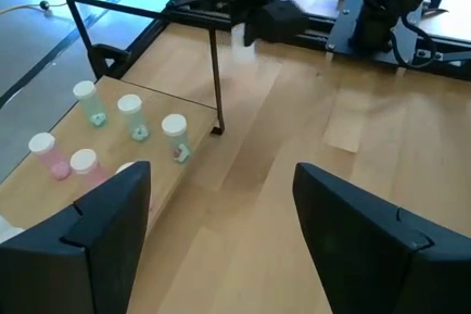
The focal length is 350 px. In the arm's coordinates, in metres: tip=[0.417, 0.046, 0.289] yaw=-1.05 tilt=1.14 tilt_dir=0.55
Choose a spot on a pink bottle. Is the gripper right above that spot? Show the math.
Pink bottle: pixel (41, 143)
Going straight down, the gripper lands: below the picture
Gap right in the picture ≈ -0.185 m
Gap up in the picture ≈ 0.189 m
Picture right, in the arm's axes = (cos(yaw), sin(yaw)) = (cos(-1.05), sin(-1.05)) = (0.498, -0.867)
Picture up, in the arm's axes = (-sin(yaw), cos(yaw)) = (0.867, 0.498)
Move = gap right × picture right + gap up × picture up = -0.185 × (0.498, -0.867) + 0.189 × (0.867, 0.498) = (0.072, 0.255) m
New position = tip + move = (0.417, 0.046) + (0.072, 0.255) = (0.489, 0.301) m
Distance to move = √(0.072² + 0.255²) = 0.265 m
Lined up (within 0.02 m)? 0.265 ≥ 0.02, so no
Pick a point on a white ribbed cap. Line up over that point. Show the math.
White ribbed cap: pixel (83, 161)
Going straight down, the gripper lands: below the picture
Gap right in the picture ≈ -0.132 m
Gap up in the picture ≈ 0.161 m
Picture right, in the arm's axes = (cos(yaw), sin(yaw)) = (cos(-1.05), sin(-1.05)) = (0.498, -0.867)
Picture up, in the arm's axes = (-sin(yaw), cos(yaw)) = (0.867, 0.498)
Move = gap right × picture right + gap up × picture up = -0.132 × (0.498, -0.867) + 0.161 × (0.867, 0.498) = (0.074, 0.195) m
New position = tip + move = (0.417, 0.046) + (0.074, 0.195) = (0.491, 0.241) m
Distance to move = √(0.074² + 0.195²) = 0.209 m
Lined up before moving (within 0.02 m)? 0.209 ≥ 0.02, so no
